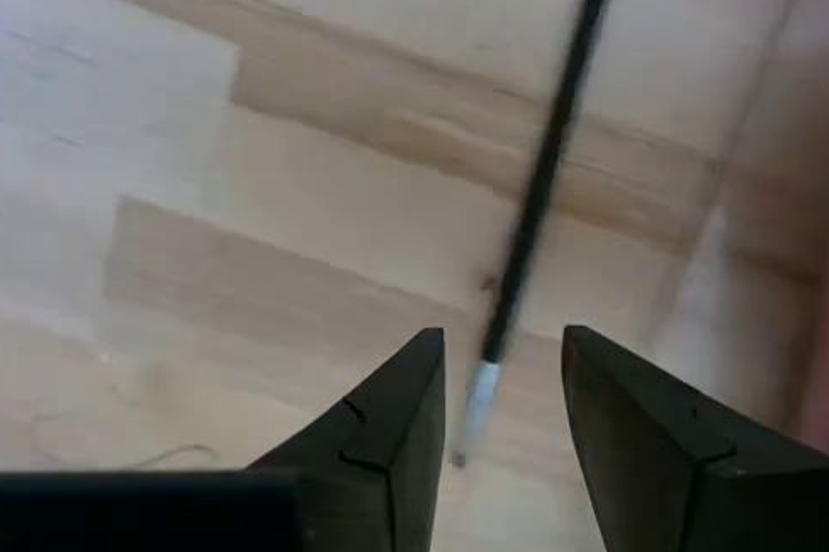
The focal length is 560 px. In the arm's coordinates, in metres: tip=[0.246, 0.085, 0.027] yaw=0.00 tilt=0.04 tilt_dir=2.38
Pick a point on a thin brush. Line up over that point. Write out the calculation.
Thin brush: pixel (537, 191)
Where the gripper would land: (507, 286)
Gap right in the picture ≈ 0.007 m
Gap up in the picture ≈ 0.025 m
Picture right, in the arm's axes = (cos(yaw), sin(yaw)) = (cos(0.00), sin(0.00)) = (1.000, 0.000)
Picture up, in the arm's axes = (-sin(yaw), cos(yaw)) = (0.000, 1.000)
Move = gap right · picture right + gap up · picture up = 0.007 · (1.000, 0.000) + 0.025 · (0.000, 1.000) = (0.007, 0.025) m
New position = tip + move = (0.246, 0.085) + (0.007, 0.025) = (0.253, 0.110) m
Length of the move = √(0.007² + 0.025²) = 0.026 m
Lined up before moving (within 0.02 m)? 0.026 ≥ 0.02, so no
